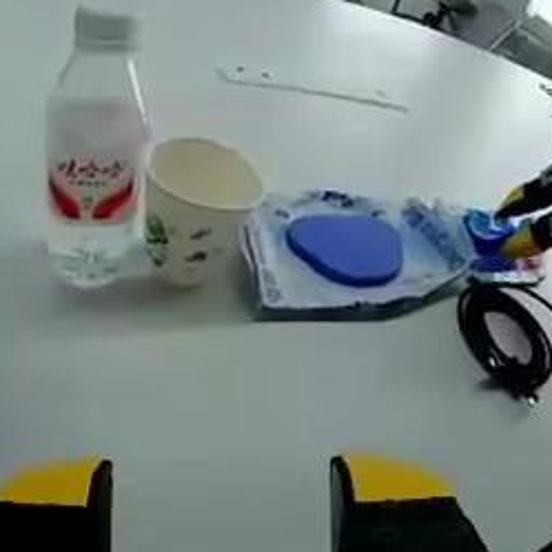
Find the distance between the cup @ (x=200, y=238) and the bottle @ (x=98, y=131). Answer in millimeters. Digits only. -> 92
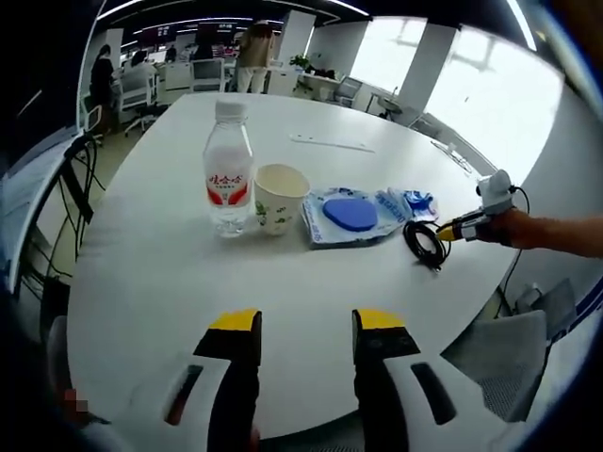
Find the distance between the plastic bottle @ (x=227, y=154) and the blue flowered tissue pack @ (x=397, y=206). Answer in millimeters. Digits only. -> 324
